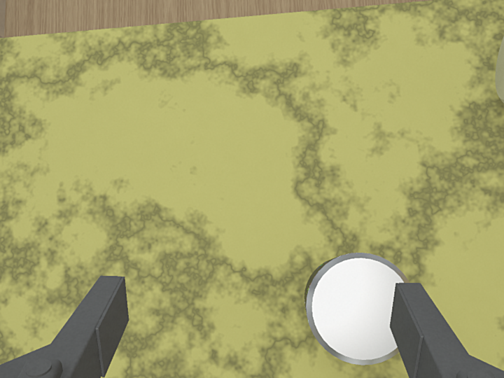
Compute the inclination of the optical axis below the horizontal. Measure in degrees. approximately 79 degrees
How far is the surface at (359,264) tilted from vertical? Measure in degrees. approximately 90 degrees
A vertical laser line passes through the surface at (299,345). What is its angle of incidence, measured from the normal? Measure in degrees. approximately 0 degrees
